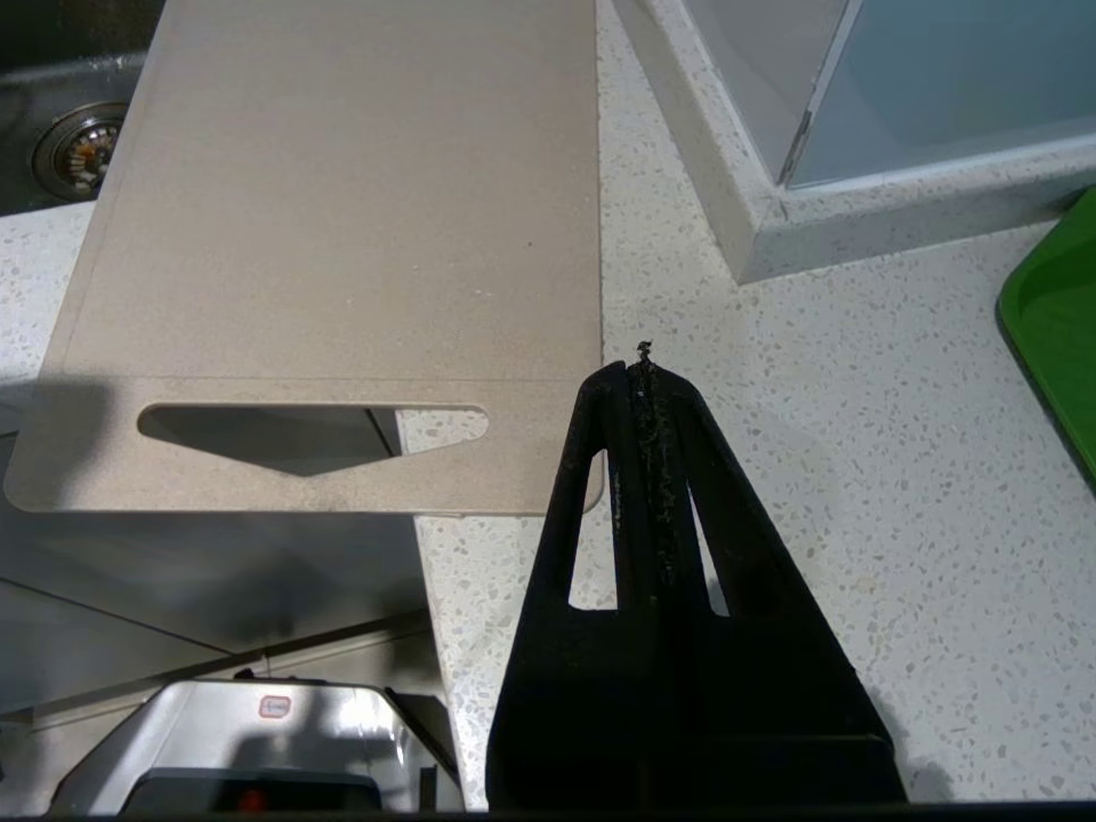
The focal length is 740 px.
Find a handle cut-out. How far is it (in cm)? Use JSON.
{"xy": [312, 430], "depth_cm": 32.2}
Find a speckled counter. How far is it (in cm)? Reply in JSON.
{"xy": [860, 481], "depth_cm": 29.6}
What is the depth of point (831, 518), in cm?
29.0
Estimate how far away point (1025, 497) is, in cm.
29.8
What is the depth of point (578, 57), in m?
0.390
